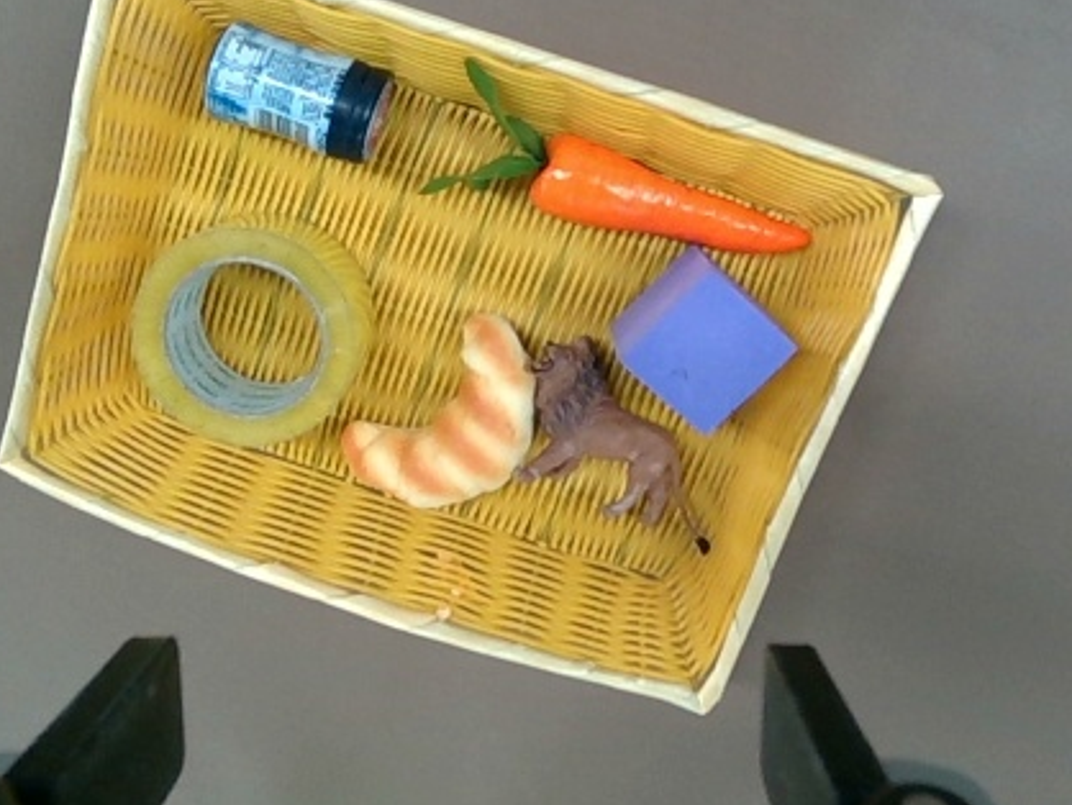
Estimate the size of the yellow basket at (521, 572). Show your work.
Physical span ~ 38.3 cm
Edges: (54, 206), (818, 451)
Apparent span = sqrt((818 - 54)**2 + (451 - 206)**2) = 802 px
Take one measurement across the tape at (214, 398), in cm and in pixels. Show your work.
Physical span ~ 10.9 cm
Edges: (244, 230), (262, 444)
Apparent span = sqrt((262 - 244)**2 + (444 - 230)**2) = 215 px
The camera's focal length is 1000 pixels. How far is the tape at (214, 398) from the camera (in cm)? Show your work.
Depth = focal length * physical span / apparent span = 1000 * 10.9 / 215 = 50.7 cm
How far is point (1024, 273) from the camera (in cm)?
51.9
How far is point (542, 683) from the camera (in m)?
0.58
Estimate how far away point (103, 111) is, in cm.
46.7
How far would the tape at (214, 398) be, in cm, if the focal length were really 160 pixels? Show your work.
Depth = focal length * physical span / apparent span = 160 * 10.9 / 215 = 8.1 cm
